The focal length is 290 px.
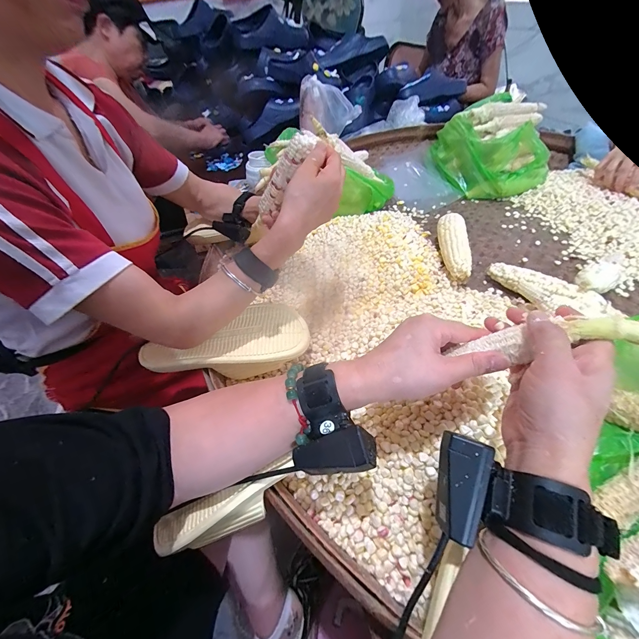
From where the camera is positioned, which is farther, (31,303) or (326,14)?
(326,14)

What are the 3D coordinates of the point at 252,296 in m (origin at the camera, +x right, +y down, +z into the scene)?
(-0.085, -0.029, 0.366)

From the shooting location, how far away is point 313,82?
81.6cm

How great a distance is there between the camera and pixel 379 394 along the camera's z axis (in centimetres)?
24.9

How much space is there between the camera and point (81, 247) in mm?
294

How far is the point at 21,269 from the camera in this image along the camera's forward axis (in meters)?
0.272

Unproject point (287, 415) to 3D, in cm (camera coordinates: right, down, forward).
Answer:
(-2.9, 8.6, 25.9)

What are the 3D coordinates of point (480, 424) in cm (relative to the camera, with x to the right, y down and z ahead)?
(16.1, 10.5, 28.8)

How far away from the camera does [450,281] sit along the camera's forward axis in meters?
0.540

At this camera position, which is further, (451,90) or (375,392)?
(451,90)

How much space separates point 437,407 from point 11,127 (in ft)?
1.710

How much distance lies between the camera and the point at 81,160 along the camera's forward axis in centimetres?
36.8

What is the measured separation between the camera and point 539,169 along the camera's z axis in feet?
2.507

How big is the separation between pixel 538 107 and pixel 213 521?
3.763ft

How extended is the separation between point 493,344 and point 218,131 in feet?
3.796

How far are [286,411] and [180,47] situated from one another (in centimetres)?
163.9

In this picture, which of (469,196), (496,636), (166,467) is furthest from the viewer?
(469,196)

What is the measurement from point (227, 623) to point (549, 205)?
1307 mm

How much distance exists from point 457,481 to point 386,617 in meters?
0.126

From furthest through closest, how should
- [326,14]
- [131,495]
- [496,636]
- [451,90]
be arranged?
[326,14] → [451,90] → [131,495] → [496,636]

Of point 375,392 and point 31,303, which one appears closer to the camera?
point 375,392

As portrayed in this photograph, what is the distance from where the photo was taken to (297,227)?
13.10 inches

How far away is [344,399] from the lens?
0.249 meters
